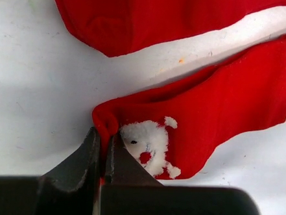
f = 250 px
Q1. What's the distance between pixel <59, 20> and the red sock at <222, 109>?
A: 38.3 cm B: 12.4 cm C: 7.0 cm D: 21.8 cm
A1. B: 12.4 cm

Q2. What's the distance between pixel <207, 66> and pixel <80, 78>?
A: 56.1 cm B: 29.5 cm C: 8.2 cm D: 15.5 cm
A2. C: 8.2 cm

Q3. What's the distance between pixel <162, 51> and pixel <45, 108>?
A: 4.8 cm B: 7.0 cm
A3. B: 7.0 cm

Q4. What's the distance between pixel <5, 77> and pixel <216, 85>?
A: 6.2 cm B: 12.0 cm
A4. B: 12.0 cm

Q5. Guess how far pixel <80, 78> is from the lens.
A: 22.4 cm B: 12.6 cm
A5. B: 12.6 cm

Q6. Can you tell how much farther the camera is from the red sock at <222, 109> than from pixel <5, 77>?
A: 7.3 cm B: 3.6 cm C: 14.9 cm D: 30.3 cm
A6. A: 7.3 cm

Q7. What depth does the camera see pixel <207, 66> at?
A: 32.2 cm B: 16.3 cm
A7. B: 16.3 cm

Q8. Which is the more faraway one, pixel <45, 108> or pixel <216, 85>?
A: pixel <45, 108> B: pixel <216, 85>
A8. B: pixel <216, 85>

